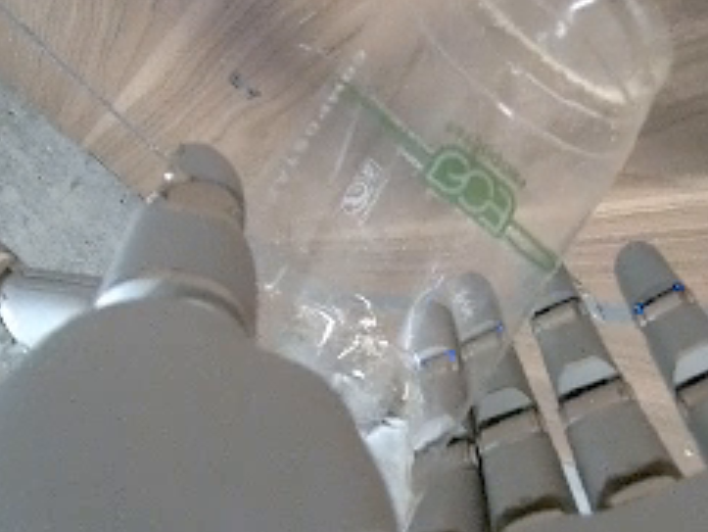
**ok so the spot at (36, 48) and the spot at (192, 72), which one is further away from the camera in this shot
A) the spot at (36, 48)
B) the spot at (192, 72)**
A

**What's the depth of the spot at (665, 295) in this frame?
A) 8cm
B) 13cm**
B

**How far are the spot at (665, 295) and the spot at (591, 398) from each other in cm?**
3cm

